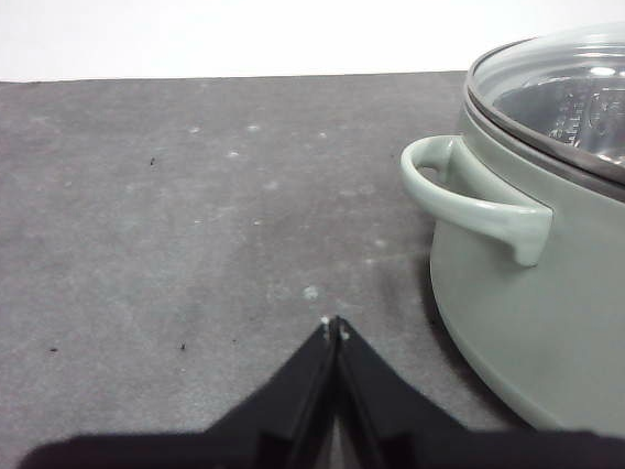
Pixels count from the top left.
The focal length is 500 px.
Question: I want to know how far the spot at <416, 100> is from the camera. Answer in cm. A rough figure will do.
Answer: 63

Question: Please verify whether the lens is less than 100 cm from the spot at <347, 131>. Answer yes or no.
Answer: yes

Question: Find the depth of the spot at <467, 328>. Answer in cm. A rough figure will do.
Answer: 24

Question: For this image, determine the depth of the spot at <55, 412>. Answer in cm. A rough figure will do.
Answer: 25

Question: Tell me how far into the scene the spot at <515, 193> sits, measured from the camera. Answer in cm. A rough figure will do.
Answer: 18

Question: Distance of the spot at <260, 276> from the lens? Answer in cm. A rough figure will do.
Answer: 34

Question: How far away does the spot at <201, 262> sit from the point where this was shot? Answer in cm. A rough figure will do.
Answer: 35

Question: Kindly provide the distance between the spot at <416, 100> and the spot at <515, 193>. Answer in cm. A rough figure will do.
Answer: 47

